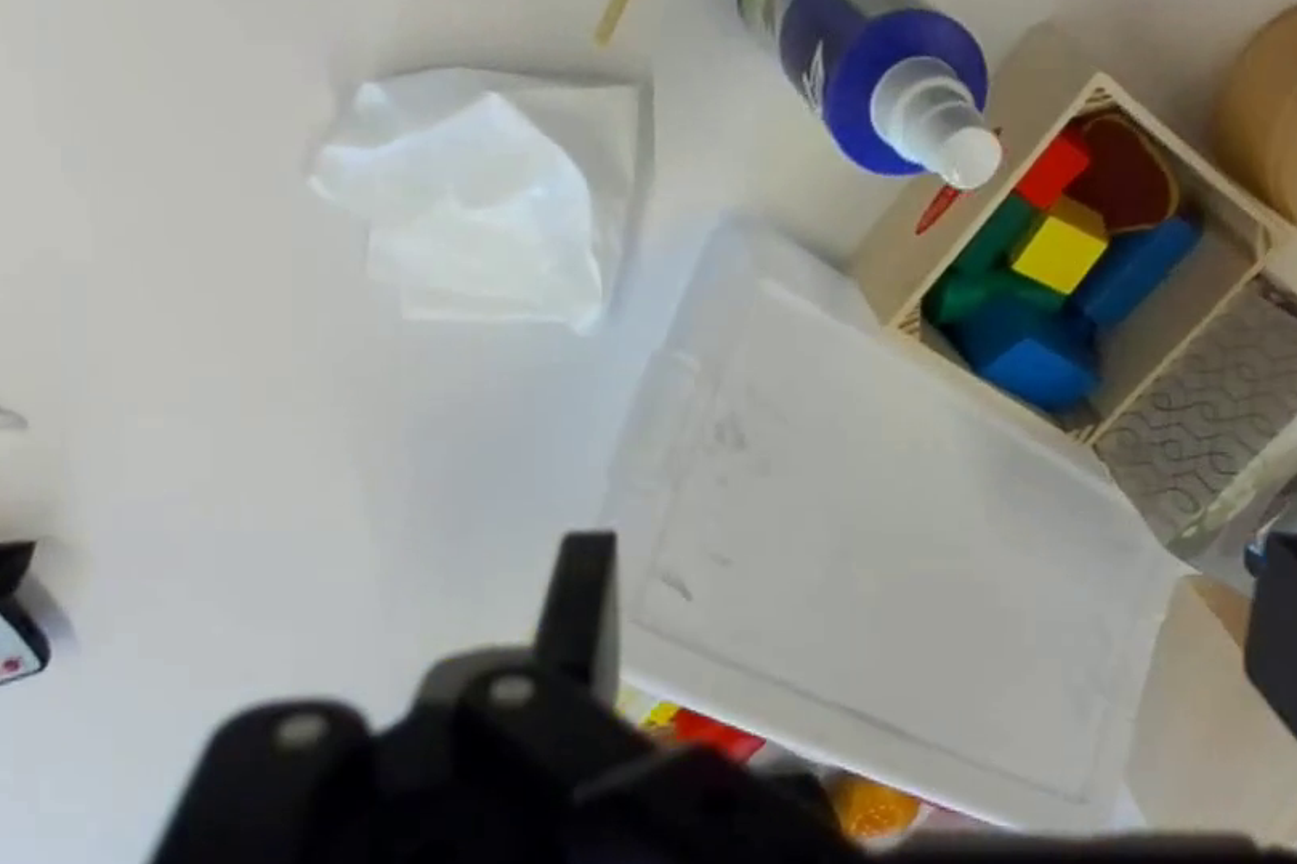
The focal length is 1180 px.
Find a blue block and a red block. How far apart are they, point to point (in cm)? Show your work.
Blue block: at (1140, 258), depth ≈ 55.5 cm
Red block: at (1062, 162), depth ≈ 49.7 cm
Gap across the image ≈ 6.3 cm
Depth gap = 55.5 − 49.7 = 5.8 cm
Distance = √(gap across the image² + depth gap²) = √(6.3² + 5.8²) = 8.6 cm
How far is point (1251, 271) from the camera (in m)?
0.529
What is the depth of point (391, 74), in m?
0.465
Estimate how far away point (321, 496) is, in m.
0.572
